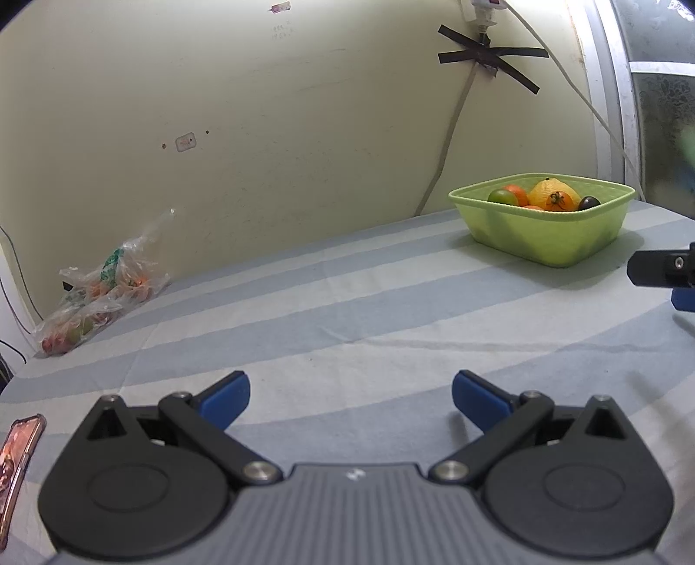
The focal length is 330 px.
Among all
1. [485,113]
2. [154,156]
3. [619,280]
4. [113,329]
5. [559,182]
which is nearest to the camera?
[619,280]

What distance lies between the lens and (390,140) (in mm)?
446

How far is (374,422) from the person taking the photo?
0.157 meters

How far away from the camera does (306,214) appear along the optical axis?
0.484 metres

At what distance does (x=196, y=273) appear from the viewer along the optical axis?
49.9 centimetres

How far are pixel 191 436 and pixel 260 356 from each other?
0.550ft

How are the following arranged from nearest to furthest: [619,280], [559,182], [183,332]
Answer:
[619,280]
[559,182]
[183,332]

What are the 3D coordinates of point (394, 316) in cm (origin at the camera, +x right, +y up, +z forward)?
(2.8, -1.2, 24.0)

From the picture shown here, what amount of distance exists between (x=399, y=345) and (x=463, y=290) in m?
0.078

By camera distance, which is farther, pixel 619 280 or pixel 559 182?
pixel 559 182

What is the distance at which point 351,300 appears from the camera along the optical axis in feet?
0.907

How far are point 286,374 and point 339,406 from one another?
5.1 centimetres

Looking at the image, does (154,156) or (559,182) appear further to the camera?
(154,156)

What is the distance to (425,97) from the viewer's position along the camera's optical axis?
1.372ft

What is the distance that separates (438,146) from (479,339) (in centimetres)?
37.8

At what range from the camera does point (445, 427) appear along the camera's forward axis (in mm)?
143

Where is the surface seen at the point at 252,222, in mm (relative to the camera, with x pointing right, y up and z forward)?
(-162, 121, 478)

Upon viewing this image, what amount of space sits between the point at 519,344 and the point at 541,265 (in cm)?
11.3

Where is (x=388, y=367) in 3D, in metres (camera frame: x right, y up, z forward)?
(0.019, -0.041, 0.192)

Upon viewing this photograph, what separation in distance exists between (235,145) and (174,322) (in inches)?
10.77

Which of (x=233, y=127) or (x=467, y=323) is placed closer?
(x=467, y=323)

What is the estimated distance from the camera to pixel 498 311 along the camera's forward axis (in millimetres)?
211

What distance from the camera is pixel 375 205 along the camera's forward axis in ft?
1.609
